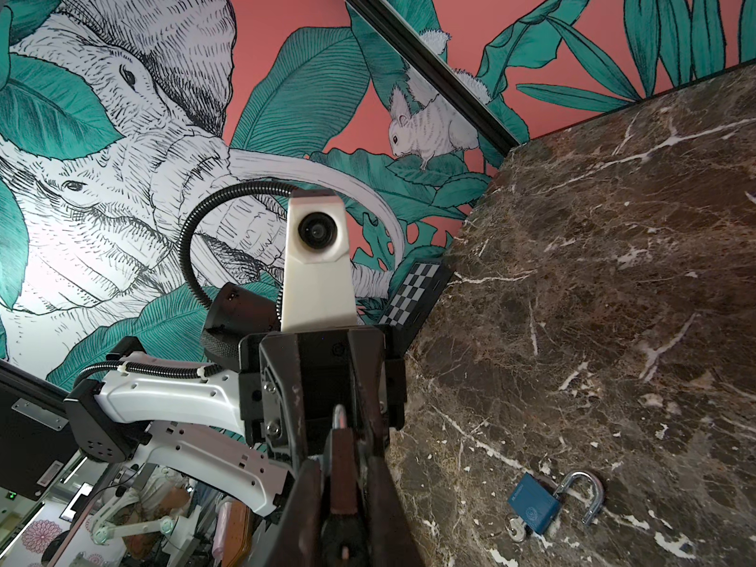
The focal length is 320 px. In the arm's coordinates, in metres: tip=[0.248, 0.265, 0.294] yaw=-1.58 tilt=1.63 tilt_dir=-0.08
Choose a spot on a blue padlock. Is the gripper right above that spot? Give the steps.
Blue padlock: pixel (533, 504)
Spot straight below the gripper: below the image
Offset right in the image ≈ -0.039 m
Offset up in the image ≈ 0.138 m
Image right, in the arm's axes = (cos(yaw), sin(yaw)) = (cos(-1.58), sin(-1.58)) = (-0.009, -1.000)
Image up, in the arm's axes = (-sin(yaw), cos(yaw)) = (1.000, -0.009)
Move = offset right * image right + offset up * image up = -0.039 * (-0.009, -1.000) + 0.138 * (1.000, -0.009) = (0.138, 0.038) m
Goal = tip + move = (0.248, 0.265) + (0.138, 0.038) = (0.386, 0.303) m
Distance to move = sqrt(0.138^2 + 0.038^2) = 0.143 m
Lined up (within 0.02 m)? 0.143 >= 0.02, so no
